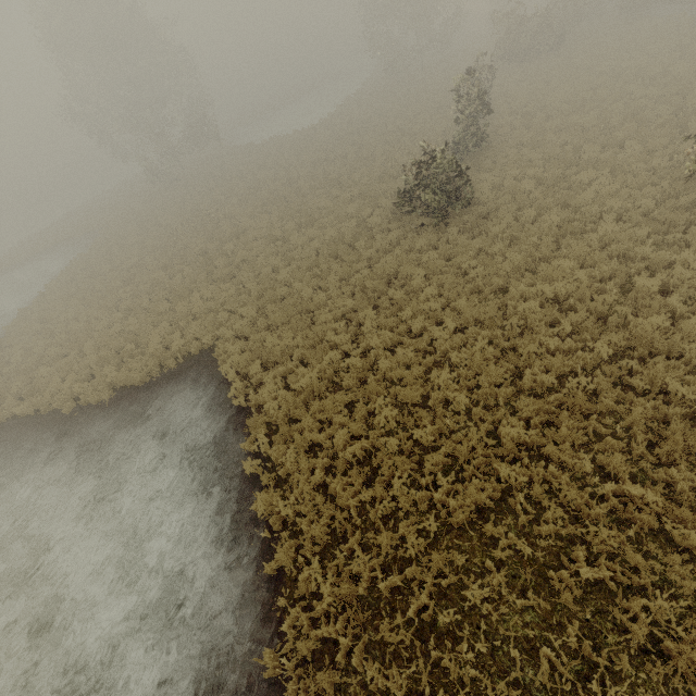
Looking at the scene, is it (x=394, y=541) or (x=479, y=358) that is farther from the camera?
(x=479, y=358)

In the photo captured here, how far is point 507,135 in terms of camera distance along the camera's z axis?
20.0 metres

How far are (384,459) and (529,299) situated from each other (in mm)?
6154

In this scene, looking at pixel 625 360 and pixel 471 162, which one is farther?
pixel 471 162

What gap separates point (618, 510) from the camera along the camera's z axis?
20.5 ft

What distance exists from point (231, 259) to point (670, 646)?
20.4 metres

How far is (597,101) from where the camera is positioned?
61.9 feet

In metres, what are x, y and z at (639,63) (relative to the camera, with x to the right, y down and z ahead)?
(16.81, -16.37, 20.03)

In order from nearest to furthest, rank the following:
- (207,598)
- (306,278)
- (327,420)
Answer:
(207,598) → (327,420) → (306,278)

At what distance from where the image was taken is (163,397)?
1288cm

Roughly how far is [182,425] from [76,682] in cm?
616

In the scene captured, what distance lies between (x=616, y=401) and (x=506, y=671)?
18.4ft

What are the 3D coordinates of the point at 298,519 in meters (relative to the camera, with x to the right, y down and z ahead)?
(-1.10, 3.81, 7.74)

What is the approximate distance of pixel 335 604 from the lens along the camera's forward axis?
6.26m

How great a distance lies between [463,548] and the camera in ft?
21.6

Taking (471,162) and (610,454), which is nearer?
(610,454)

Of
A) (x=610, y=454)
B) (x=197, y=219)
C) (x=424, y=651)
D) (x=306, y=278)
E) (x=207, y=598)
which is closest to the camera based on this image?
(x=424, y=651)

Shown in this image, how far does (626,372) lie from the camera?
757cm

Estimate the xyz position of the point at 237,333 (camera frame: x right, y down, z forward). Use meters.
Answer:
(-4.34, -0.58, 13.67)

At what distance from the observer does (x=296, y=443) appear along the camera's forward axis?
29.6 ft

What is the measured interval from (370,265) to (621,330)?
8996 millimetres
